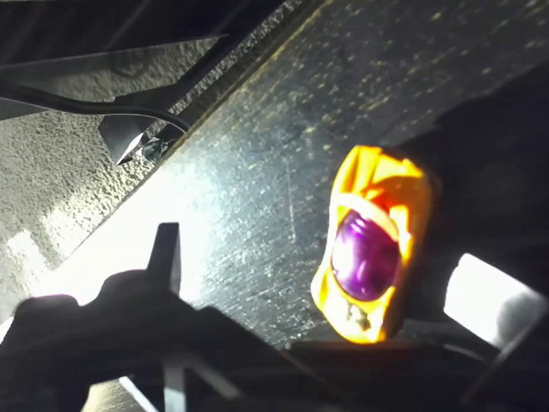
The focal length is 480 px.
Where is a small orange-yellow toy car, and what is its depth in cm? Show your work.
Location: (383, 193)
Edge pixels: (328, 234), (413, 258)
Size in pixels = sqrt((413 - 328)^2 + (258 - 234)^2) = 88 px
Real size ≈ 2.6 cm
Distance from the camera = focal length * real size / size in pixels = 480 * 2.6 / 88 = 14.2 cm
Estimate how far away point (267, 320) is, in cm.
21.7
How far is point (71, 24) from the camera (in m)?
0.375
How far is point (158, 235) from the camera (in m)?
0.146
